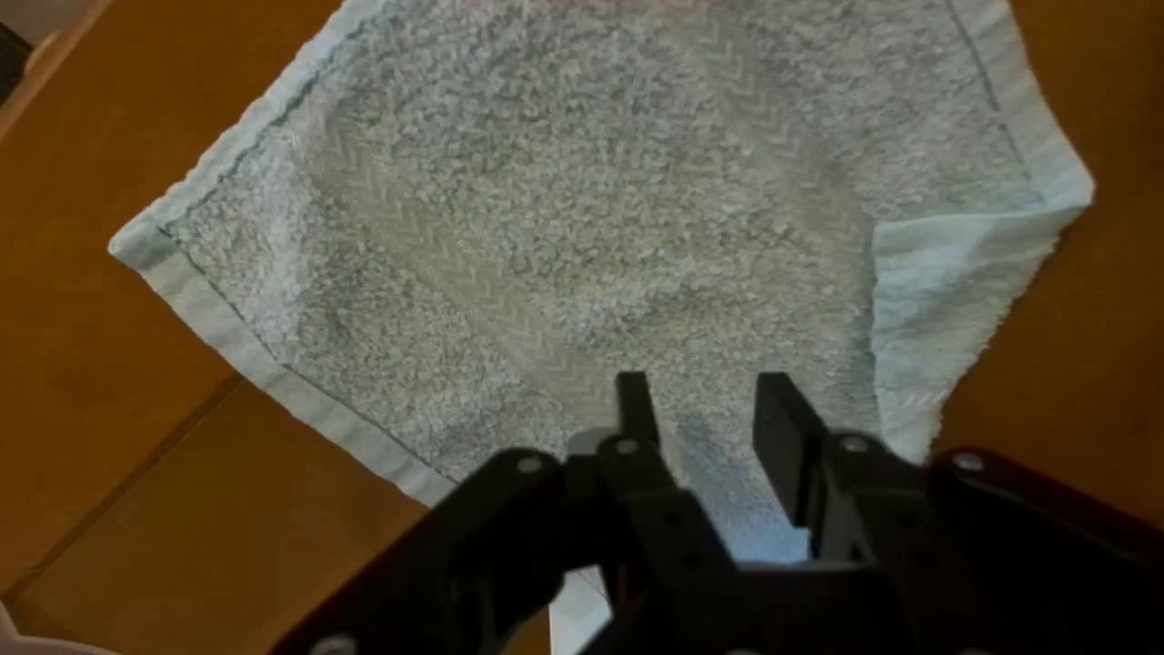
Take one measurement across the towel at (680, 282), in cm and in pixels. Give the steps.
Actual size: about 26.5 cm
Edge pixels: (147, 282), (1029, 282)
Apparent size = 1029 - 147 = 882 px
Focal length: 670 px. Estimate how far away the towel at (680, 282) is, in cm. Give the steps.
Distance from the camera = focal length * actual size / apparent size = 670 * 26.5 / 882 = 20.1 cm
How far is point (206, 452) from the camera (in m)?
0.21
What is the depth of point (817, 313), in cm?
21.6
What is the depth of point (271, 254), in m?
0.19
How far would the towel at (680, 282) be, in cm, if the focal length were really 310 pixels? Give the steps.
Distance from the camera = focal length * actual size / apparent size = 310 * 26.5 / 882 = 9.3 cm
